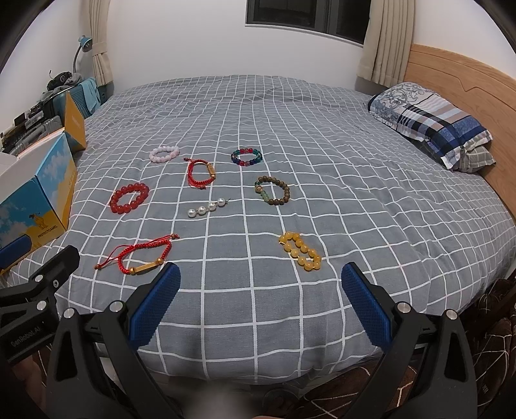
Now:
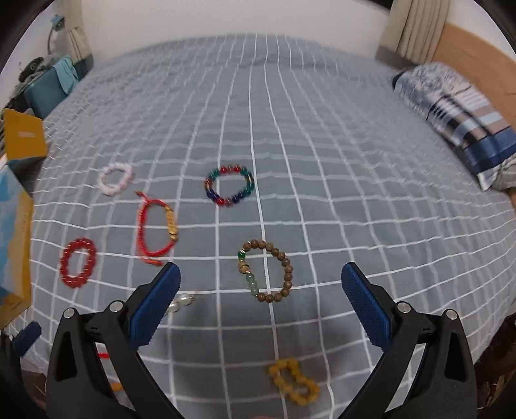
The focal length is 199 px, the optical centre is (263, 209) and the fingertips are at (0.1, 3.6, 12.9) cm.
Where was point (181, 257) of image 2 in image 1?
[218, 185]
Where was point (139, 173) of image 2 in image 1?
[184, 151]
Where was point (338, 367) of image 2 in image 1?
[331, 246]
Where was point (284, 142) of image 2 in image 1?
[280, 139]
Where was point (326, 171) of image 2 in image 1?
[308, 152]
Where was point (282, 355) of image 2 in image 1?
[288, 231]
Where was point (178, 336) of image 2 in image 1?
[214, 221]
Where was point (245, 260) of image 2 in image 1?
[259, 185]
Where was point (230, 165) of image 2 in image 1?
[246, 148]
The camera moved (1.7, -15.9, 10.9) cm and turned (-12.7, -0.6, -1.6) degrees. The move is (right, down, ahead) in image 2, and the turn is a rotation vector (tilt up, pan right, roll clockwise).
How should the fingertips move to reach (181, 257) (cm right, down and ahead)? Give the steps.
In image 1: (218, 185)
Lens distortion: small
Without the rotation = (218, 185) rotated by (12.7, 0.6, 1.6) degrees = (219, 137)
Parallax in y = 137 − 257 = -120 px
Pixels from centre = 137 − 209 = -72 px
Depth = (focal length × move down − pixels from centre × move ahead) / parallax = (199 × (-15.9) − (-72) × 10.9) / (-120) = (-3164.1 − (-784.8)) / (-120) = -2379.3 / (-120) = 19.8 cm
Right of the camera ≈ -9.0 cm
Down from the camera ≈ 5.1 cm
From the fingertips = (right, down, depth) − fingertips = (-9.0, 5.1, 19.8) − (0.1, 3.6, 12.9) = (-9.1, 1.5, 6.9) cm
Would the fingertips close on that exact spot? no
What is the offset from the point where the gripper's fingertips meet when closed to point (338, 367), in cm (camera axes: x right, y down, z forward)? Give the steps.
In image 1: (331, 246)
Lens distortion: too large to triangulate
Estimated depth ≈ 13.8 cm
Right of the camera ≈ 7.2 cm
Down from the camera ≈ 15.4 cm
From the fingertips = (right, down, depth) − fingertips = (7.2, 15.4, 13.8) − (0.1, 3.6, 12.9) = (7.1, 11.8, 0.9) cm
Would the fingertips close on that exact spot? no
